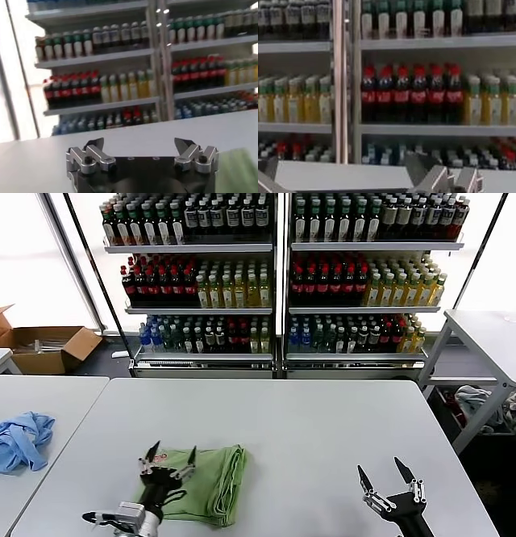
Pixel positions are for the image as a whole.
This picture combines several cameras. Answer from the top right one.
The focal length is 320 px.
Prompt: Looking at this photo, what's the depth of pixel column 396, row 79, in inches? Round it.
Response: roughly 54 inches

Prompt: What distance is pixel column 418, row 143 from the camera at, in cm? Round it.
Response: roughly 156 centimeters

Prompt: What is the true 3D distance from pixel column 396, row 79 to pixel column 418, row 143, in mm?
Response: roughly 359 millimeters

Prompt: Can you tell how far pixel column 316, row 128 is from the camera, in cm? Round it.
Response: roughly 135 centimeters

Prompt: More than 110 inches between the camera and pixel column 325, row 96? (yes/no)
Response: no

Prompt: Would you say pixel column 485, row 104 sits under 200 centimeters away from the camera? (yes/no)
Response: yes

